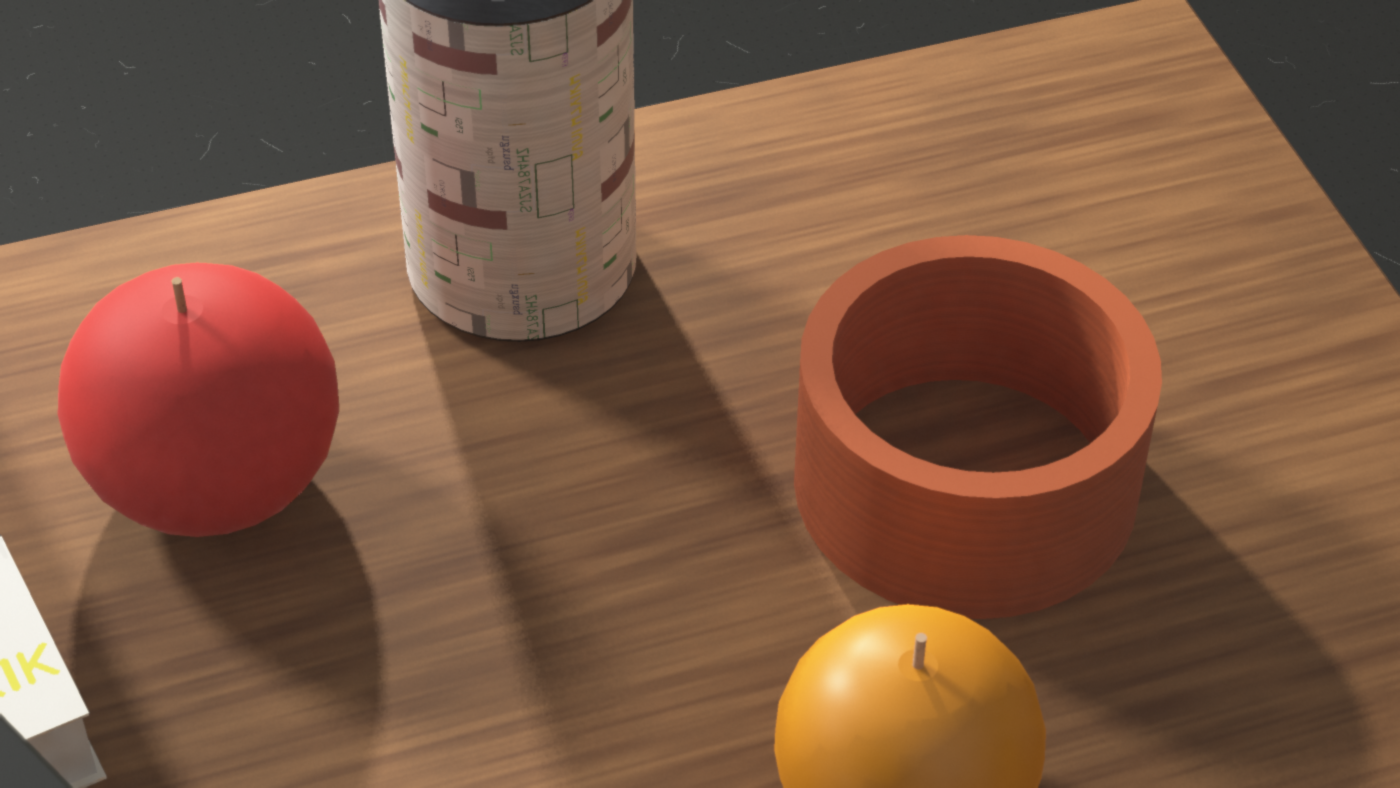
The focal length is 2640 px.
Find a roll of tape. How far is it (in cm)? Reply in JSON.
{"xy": [991, 338], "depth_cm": 72.1}
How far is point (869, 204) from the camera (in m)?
0.783
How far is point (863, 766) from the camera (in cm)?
58.8
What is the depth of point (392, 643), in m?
0.671
